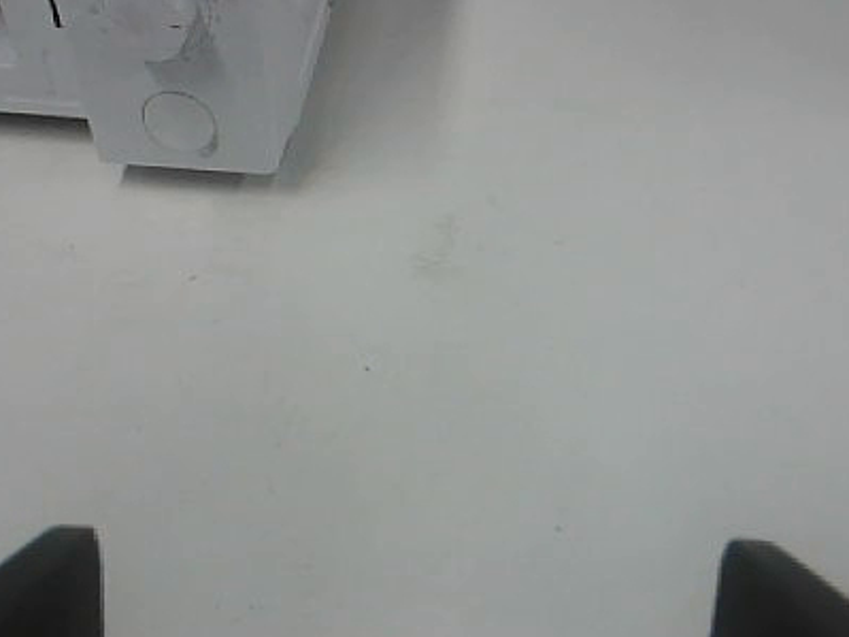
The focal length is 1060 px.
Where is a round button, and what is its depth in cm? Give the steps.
Location: (177, 120)
Opposite edges: (142, 118), (216, 126)
Apparent size = sqrt((216 - 142)^2 + (126 - 118)^2) = 74 px
True size ≈ 3.6 cm
Distance from the camera = focal length * true size / apparent size = 1060 * 3.6 / 74 = 51.6 cm
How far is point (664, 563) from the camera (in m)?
0.396
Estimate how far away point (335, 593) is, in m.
0.386
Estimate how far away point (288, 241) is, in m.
0.517
